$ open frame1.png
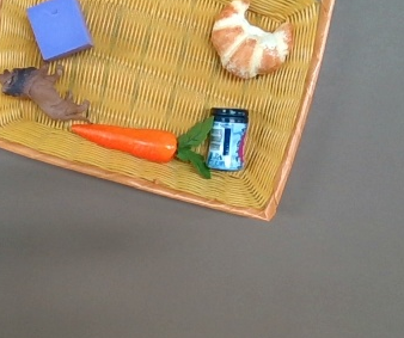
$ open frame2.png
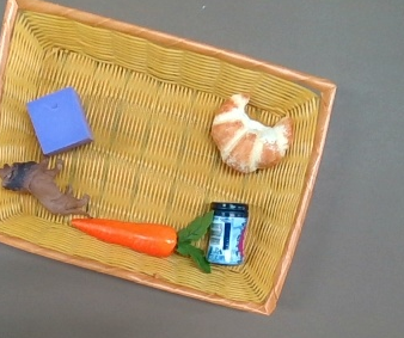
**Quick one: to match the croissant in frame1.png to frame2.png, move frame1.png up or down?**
down

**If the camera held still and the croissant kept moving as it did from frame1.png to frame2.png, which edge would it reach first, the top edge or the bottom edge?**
the bottom edge

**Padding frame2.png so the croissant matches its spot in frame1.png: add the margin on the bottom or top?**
bottom

